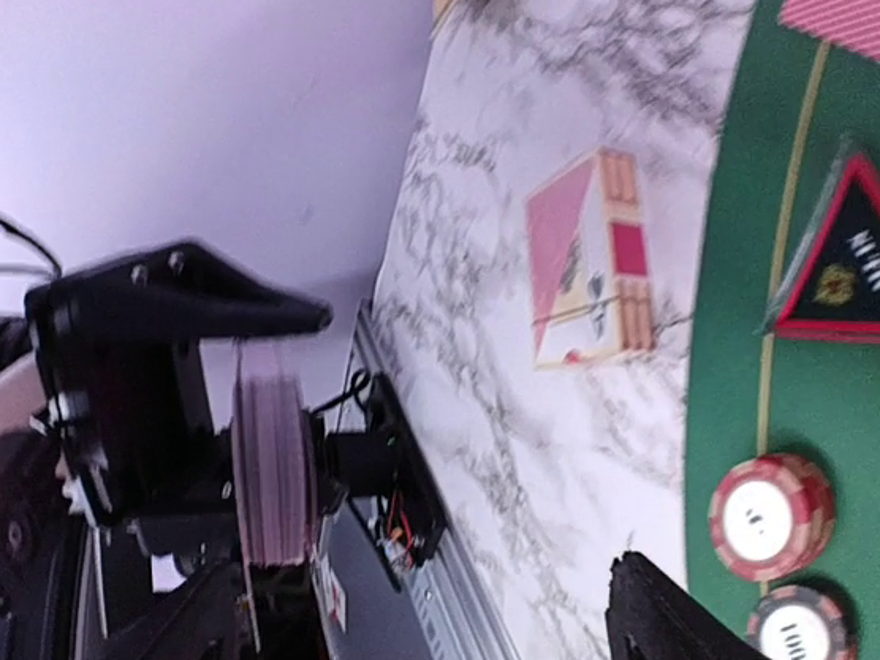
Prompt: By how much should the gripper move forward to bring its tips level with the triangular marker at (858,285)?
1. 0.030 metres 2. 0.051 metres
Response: 2

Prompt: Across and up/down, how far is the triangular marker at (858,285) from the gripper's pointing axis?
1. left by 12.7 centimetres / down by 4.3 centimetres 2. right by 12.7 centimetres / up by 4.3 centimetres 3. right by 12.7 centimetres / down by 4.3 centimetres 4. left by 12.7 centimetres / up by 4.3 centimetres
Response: 2

